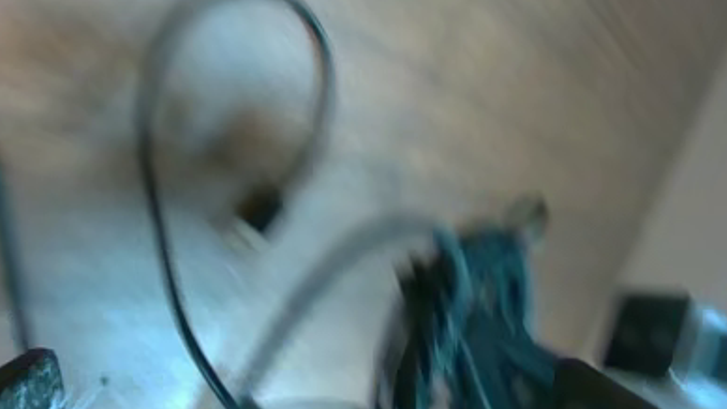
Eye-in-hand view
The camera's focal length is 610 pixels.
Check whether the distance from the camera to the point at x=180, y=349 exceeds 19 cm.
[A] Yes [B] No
[A]
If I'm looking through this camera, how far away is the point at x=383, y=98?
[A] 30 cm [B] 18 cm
[A]
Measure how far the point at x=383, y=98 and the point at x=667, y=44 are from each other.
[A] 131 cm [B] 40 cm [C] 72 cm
[B]
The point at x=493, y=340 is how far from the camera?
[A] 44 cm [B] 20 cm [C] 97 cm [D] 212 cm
[B]
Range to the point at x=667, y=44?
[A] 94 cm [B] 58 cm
[B]
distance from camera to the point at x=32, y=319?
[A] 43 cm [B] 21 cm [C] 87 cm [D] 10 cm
[B]
